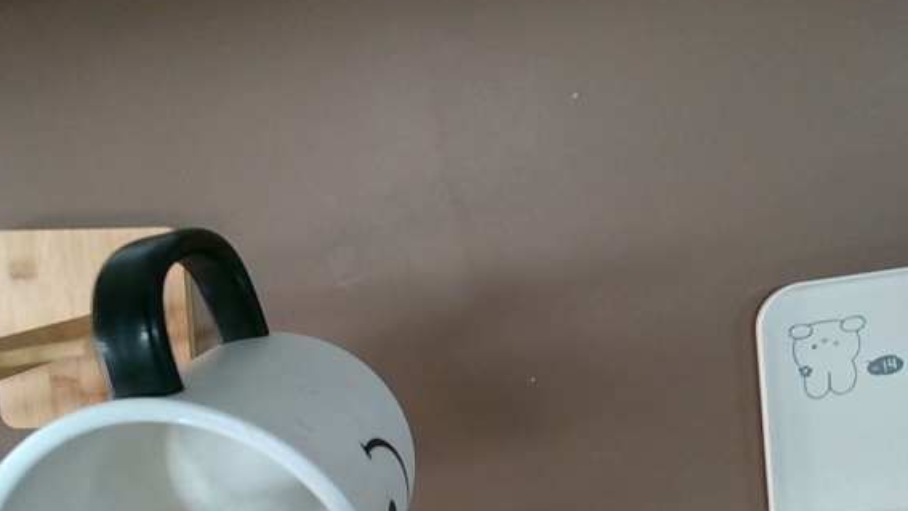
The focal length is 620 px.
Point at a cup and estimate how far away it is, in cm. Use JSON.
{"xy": [218, 482], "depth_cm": 20.8}
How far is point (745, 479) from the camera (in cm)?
50.4
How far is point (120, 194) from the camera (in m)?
0.480
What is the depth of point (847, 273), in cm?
47.8
